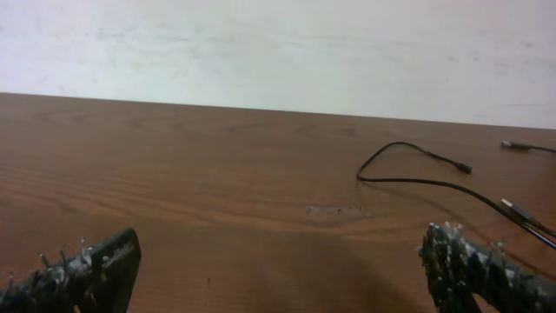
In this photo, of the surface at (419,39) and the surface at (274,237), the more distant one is the surface at (419,39).
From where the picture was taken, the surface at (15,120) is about 550 millimeters away.
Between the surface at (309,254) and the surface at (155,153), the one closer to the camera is the surface at (309,254).
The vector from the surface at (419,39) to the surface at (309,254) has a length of 466 millimeters.
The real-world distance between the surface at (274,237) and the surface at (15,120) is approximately 584 millimeters.
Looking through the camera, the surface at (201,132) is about 530 millimeters away.
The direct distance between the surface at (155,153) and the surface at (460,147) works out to 537 millimeters.
